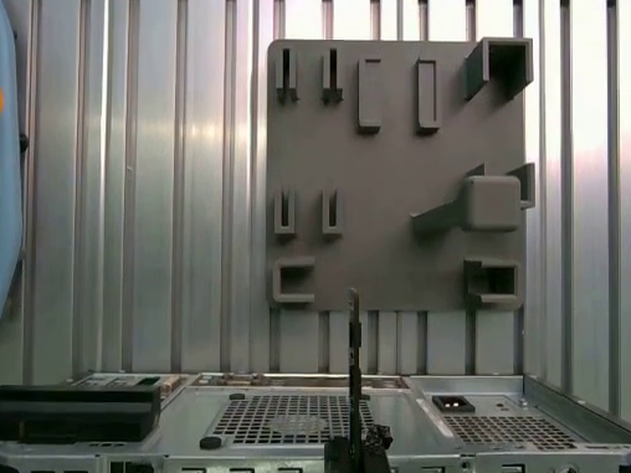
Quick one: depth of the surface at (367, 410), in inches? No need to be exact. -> 12 in.
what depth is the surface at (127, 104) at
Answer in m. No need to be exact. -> 0.40 m.
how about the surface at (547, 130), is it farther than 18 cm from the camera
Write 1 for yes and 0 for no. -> 1
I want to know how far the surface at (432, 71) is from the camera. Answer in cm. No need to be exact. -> 39 cm.
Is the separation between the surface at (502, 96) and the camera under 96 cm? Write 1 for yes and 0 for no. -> 1
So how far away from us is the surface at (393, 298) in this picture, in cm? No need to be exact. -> 39 cm.
